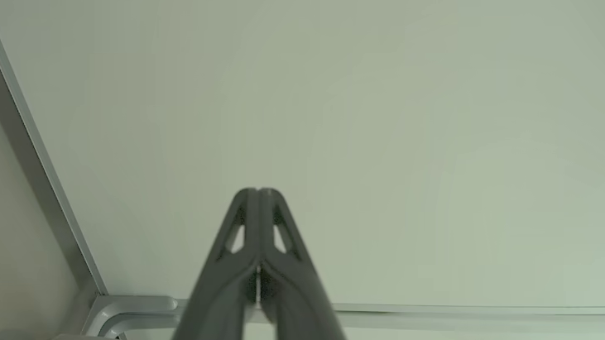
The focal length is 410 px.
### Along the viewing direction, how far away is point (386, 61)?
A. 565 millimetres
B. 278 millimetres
A.

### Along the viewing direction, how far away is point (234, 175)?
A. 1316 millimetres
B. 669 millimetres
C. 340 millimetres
B.

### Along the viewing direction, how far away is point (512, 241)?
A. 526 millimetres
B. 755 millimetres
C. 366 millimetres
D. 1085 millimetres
B.

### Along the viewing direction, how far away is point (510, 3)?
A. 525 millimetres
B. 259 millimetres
A.

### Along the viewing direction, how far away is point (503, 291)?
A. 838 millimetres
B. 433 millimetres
A.

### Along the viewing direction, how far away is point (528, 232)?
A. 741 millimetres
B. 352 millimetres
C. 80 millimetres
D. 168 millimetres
A.

